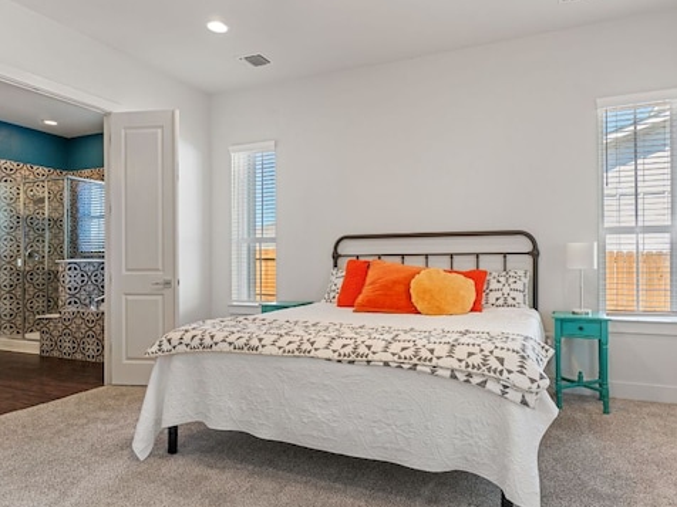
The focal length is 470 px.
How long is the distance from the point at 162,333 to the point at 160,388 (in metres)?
1.66

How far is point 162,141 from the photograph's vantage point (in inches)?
167

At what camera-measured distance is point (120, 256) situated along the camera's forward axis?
434 centimetres

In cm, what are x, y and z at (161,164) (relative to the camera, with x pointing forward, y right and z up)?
(425, -154, 79)

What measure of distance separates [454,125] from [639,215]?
65.3 inches

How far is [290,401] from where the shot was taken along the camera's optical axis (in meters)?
2.32

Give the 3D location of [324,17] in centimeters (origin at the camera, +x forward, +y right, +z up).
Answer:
(361, -10, 181)

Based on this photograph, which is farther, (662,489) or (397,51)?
(397,51)

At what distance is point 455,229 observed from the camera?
13.3 ft

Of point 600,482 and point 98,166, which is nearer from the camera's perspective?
point 600,482

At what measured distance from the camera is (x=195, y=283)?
16.7 ft

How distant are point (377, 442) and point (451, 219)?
2.42 metres

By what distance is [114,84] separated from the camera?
4.31 meters

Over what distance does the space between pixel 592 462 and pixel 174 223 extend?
358 centimetres

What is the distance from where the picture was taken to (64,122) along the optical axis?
20.3ft

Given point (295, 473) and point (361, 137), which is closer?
point (295, 473)

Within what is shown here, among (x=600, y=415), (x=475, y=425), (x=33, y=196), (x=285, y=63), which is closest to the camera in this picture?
(x=475, y=425)

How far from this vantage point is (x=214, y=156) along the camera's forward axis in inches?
210

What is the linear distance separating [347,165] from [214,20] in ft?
5.44

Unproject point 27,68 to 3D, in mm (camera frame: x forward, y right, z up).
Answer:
(3627, -2264, 1356)

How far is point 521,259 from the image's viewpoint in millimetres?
3793

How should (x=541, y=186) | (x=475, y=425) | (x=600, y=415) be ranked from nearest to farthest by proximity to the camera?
1. (x=475, y=425)
2. (x=600, y=415)
3. (x=541, y=186)

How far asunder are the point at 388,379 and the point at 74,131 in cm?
629
